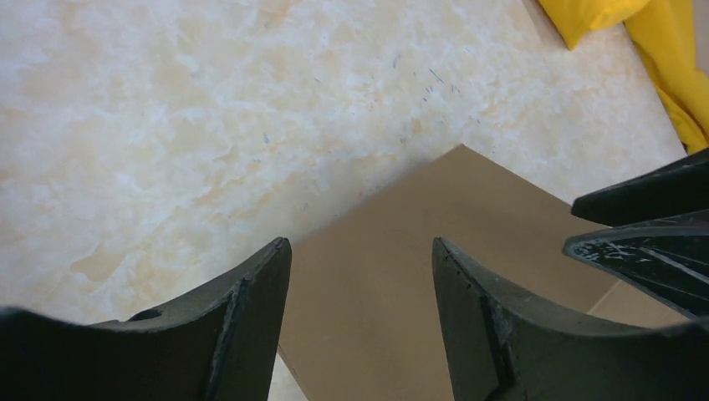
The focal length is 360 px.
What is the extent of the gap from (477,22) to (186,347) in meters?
0.539

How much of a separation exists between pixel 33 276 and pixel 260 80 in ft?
0.886

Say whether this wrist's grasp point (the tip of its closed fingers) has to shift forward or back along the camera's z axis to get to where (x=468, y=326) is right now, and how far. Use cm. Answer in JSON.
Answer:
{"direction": "back", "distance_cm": 5.1}

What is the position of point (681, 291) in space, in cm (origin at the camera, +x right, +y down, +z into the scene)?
(15.6, 4.4, 17.4)

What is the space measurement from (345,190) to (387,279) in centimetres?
14.1

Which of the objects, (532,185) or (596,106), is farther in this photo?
(596,106)

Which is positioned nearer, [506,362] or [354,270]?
[506,362]

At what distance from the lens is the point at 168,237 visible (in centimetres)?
33.4

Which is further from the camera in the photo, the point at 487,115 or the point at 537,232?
the point at 487,115

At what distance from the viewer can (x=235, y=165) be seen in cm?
36.3

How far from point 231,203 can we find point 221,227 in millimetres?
25

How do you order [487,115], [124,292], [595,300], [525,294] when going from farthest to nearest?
1. [487,115]
2. [124,292]
3. [595,300]
4. [525,294]

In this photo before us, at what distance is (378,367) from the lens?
0.229 metres

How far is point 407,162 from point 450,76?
0.135 metres

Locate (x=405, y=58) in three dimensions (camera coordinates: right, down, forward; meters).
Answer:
(0.056, -0.176, 0.445)

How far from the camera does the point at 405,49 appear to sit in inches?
17.61

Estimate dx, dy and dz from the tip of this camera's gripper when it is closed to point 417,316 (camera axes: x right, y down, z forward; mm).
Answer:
(40, 61, 100)

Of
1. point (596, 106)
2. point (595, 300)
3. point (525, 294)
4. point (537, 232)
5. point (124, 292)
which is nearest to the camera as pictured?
point (525, 294)

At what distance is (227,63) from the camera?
1.250 feet

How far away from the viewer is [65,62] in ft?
1.108

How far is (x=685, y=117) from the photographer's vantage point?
1.839 feet

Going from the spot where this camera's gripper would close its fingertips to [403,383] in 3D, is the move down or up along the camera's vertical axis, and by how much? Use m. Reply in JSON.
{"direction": "down", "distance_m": 0.093}

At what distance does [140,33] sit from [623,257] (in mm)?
446

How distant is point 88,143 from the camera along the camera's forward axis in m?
0.330

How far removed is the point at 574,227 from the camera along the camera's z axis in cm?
27.9

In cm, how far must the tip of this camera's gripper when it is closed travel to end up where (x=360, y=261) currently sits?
14.3

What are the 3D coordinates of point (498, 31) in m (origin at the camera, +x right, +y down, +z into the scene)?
(0.192, -0.235, 0.496)
